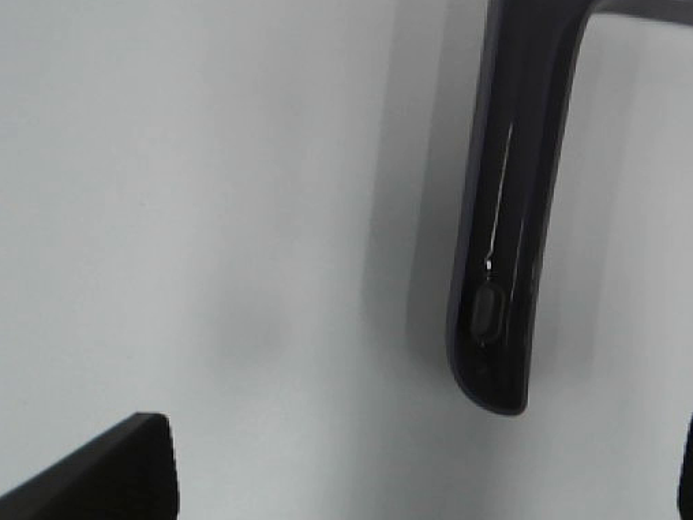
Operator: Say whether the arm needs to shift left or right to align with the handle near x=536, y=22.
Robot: My answer: right.
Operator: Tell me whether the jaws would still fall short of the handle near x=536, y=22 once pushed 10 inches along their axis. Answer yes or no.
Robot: No.
